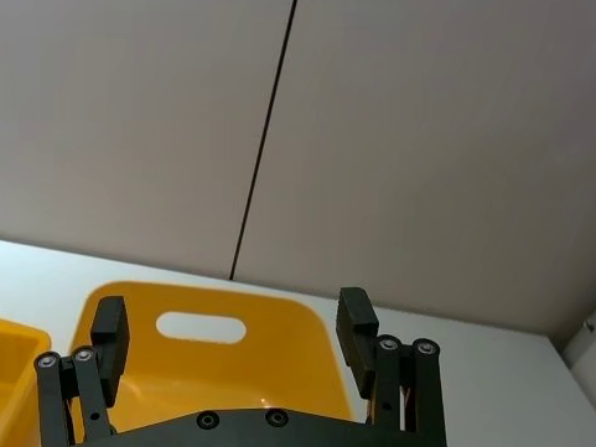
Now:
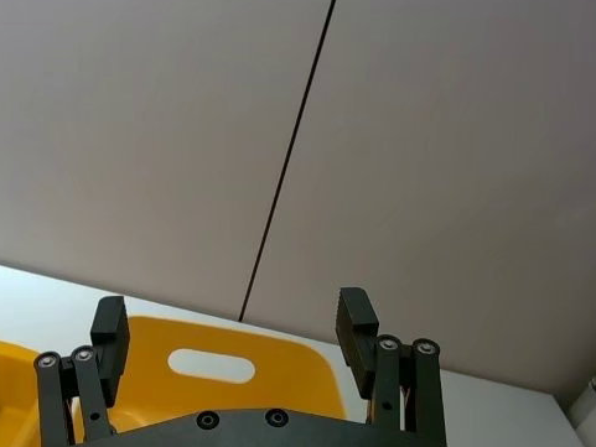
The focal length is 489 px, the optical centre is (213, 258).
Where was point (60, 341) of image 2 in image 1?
[46, 311]
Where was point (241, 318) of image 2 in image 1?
[231, 276]
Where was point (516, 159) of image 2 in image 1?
[512, 95]
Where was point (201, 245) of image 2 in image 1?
[186, 204]
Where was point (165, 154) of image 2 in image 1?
[142, 109]
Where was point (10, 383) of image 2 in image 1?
out of view
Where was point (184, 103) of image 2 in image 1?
[158, 52]
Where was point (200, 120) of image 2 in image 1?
[176, 70]
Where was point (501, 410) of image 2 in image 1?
[497, 355]
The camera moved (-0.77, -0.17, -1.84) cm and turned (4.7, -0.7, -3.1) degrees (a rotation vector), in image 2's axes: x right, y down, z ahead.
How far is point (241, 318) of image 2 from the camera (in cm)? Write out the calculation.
Same point in image 1: (231, 276)
Lens distortion: small
With the camera's turn undone = (231, 276) rotated by (-4.7, 0.7, 3.1) degrees = (235, 317)
Disparity in x = 235 - 241 = -6 px, too small to triangulate
Depth by eye: about 63.1 cm
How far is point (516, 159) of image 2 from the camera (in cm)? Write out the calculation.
Same point in image 1: (512, 95)
Lens distortion: small
With the camera's turn undone = (512, 95) rotated by (-4.7, 0.7, 3.1) degrees = (521, 154)
Disparity in x = 521 - 516 = 5 px, too small to triangulate
Depth by eye: about 44.9 cm
